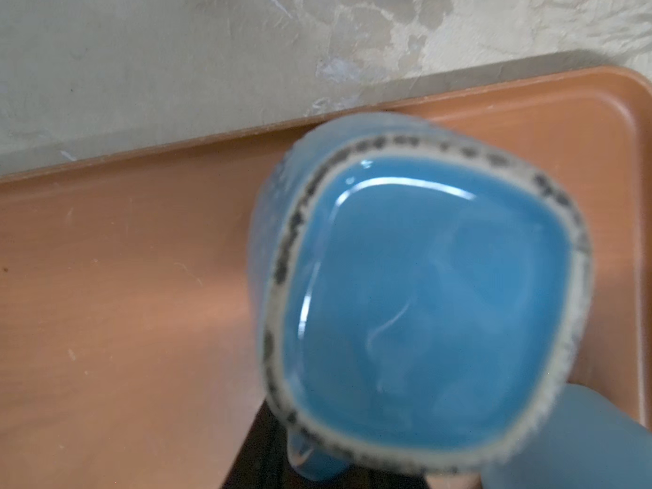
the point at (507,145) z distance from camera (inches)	5.8
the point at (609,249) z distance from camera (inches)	6.1
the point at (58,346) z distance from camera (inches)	6.2
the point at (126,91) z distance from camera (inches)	5.6
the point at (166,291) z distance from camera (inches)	6.1
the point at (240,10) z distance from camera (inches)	5.4
